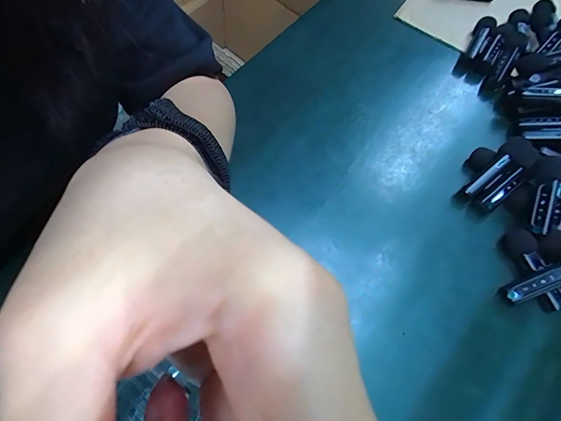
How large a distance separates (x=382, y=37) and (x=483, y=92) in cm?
13.2

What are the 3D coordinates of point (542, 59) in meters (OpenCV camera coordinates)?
(0.260, -0.153, 0.368)

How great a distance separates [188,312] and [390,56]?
43.5 centimetres

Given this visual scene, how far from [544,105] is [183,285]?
40.8 cm

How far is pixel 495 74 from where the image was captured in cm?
37.6

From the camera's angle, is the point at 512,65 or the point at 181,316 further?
the point at 512,65

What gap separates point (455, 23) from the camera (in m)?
0.425

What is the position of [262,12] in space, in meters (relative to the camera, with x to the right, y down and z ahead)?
(-0.047, -0.466, 0.797)

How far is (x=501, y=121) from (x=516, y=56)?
70 millimetres

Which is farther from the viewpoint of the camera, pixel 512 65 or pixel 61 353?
pixel 512 65

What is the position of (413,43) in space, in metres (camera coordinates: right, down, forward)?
(0.150, -0.193, 0.408)

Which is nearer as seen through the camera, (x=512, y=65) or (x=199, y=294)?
(x=199, y=294)

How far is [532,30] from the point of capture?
0.399 m

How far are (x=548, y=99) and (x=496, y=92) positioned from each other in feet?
0.154

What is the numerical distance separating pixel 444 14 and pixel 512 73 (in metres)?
0.120

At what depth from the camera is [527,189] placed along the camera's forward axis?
13.02 inches

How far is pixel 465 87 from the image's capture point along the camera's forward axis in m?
0.393

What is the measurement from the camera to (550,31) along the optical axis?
1.260ft

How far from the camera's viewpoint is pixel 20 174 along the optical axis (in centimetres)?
25.0

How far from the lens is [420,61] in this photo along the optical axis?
40.5 cm

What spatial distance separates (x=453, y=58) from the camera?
15.92 inches
